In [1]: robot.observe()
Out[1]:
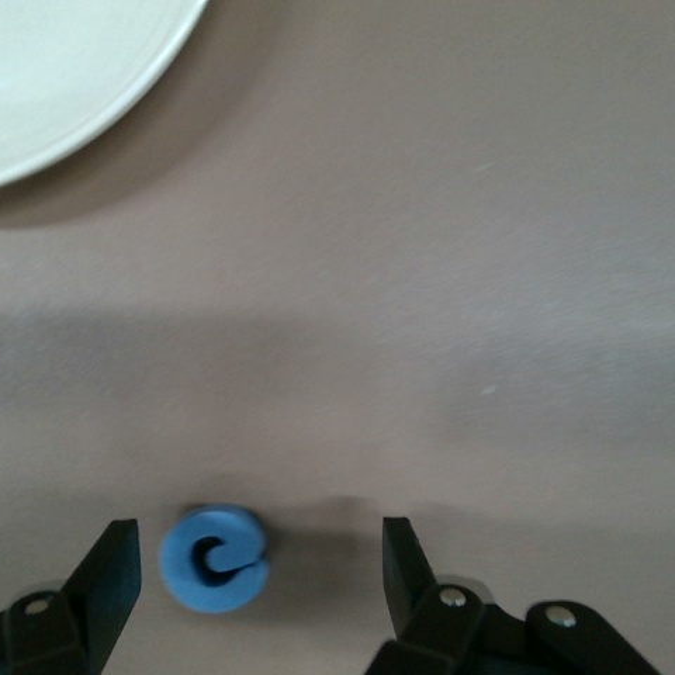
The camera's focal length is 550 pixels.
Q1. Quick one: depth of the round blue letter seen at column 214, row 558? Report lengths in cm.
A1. 16.7 cm

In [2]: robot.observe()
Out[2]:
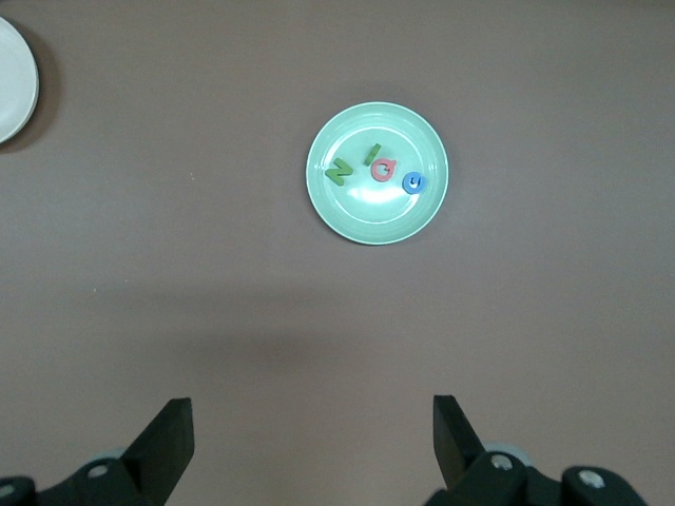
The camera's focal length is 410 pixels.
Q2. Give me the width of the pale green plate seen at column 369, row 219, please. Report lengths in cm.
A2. 19.9 cm

